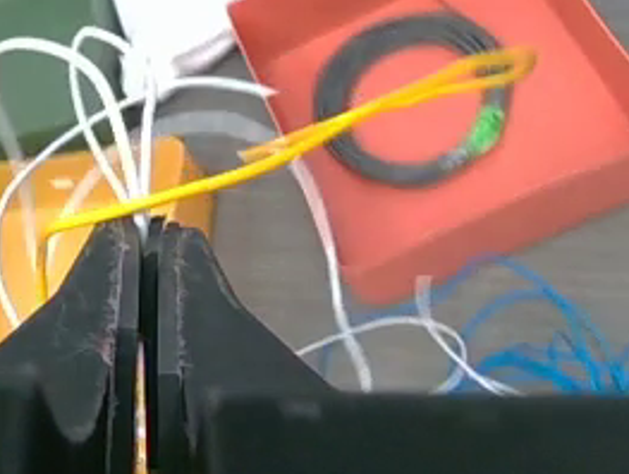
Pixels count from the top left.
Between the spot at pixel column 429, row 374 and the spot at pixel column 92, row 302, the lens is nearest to the spot at pixel column 92, row 302.
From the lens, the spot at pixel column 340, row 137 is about fifty-seven centimetres away.
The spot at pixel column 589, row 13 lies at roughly fifty-two centimetres from the camera.
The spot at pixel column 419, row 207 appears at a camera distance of fifty-five centimetres.
